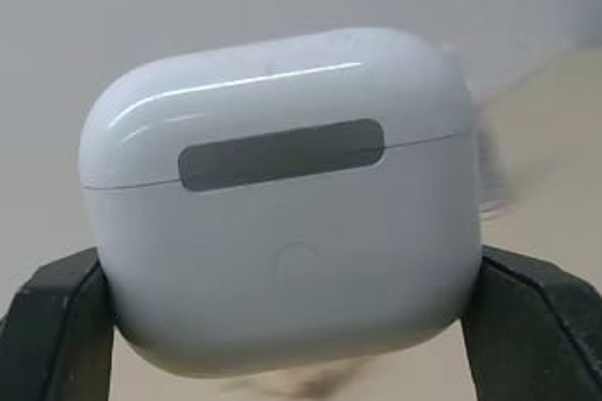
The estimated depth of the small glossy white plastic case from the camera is eighty-two millimetres.
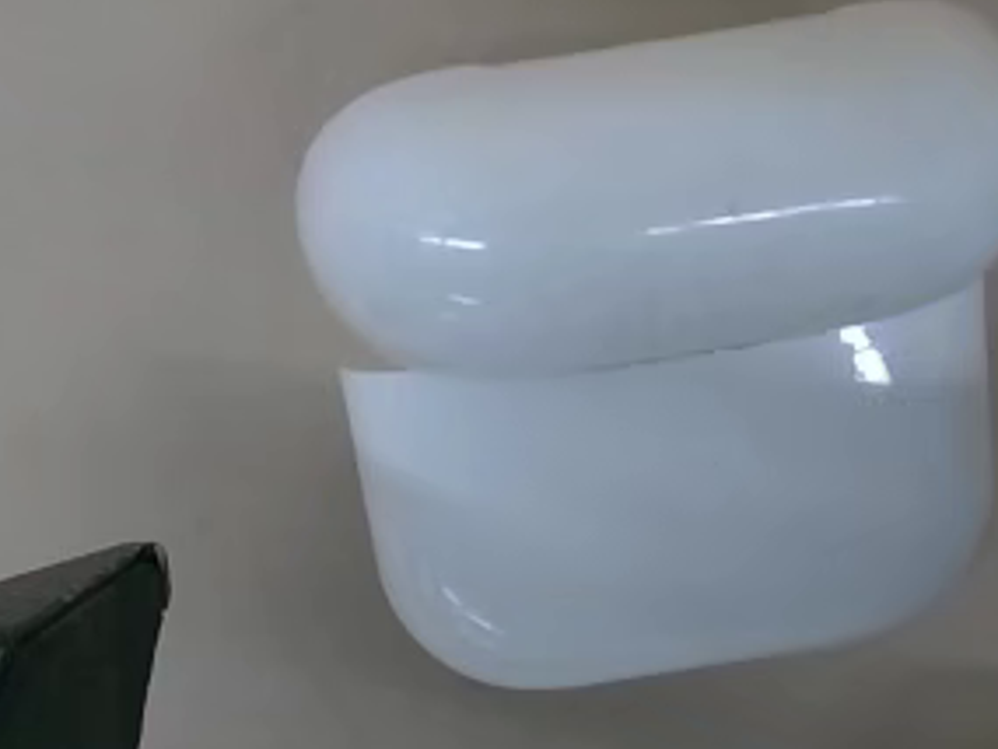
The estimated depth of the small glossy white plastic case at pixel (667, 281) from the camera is eighty-five millimetres.
